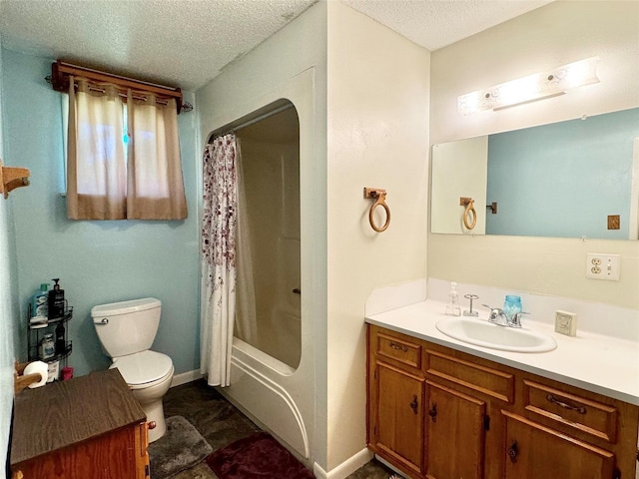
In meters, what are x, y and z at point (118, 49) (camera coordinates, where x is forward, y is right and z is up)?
(2.05, -1.23, 1.17)

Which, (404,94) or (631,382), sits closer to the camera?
(631,382)

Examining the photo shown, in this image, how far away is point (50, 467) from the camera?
3.38ft

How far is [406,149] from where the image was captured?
2018mm

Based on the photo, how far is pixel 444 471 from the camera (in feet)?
5.02

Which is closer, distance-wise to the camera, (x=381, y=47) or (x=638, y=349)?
(x=638, y=349)

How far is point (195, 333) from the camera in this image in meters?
2.84

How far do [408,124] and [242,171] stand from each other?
4.07ft

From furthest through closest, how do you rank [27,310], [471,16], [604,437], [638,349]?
[27,310], [471,16], [638,349], [604,437]

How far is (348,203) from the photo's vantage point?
1.72 meters

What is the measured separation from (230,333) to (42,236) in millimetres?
1370

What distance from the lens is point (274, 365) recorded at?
6.81 feet

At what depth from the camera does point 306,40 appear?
171 centimetres

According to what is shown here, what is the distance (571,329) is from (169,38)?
2.60 metres

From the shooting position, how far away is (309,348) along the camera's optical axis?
1791mm

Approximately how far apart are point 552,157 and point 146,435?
2167 mm

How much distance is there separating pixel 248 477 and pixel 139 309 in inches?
50.0

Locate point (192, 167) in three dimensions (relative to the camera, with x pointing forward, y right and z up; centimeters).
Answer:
(276, -105, 60)

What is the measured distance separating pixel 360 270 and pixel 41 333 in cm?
208

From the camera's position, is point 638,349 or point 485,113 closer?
point 638,349

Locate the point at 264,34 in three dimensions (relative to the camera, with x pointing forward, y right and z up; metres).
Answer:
(1.92, -0.32, 1.18)

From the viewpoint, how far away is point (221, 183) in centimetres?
231

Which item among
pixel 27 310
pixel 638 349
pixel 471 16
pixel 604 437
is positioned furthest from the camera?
pixel 27 310
